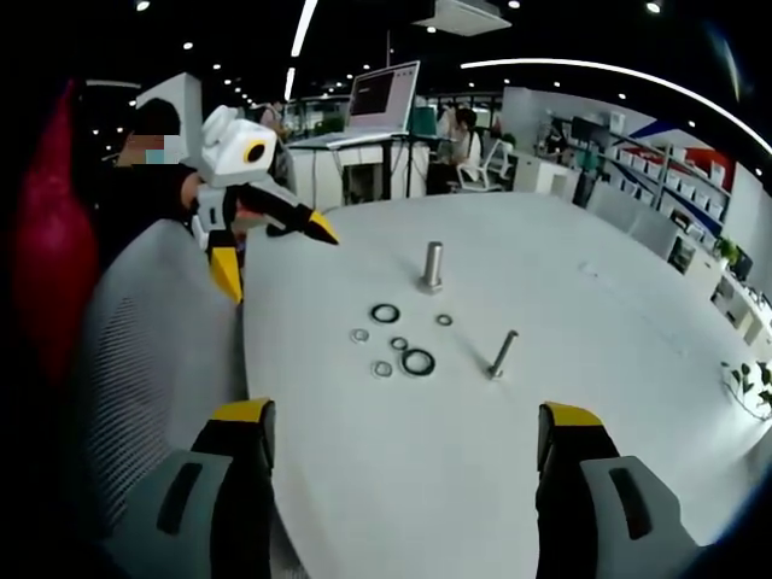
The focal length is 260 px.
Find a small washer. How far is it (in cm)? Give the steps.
Position in the image: (416, 352)
Endpoints: (402, 363), (434, 363)
Size in the image = 434 - 402 = 32 px
Real size ~ 3.2 cm
Distance from the camera = focal length * real size / size in the image = 260 * 3.2 / 32 = 26.0 cm
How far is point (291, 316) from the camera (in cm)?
29.4
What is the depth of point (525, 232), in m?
0.54
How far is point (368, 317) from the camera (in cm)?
29.7
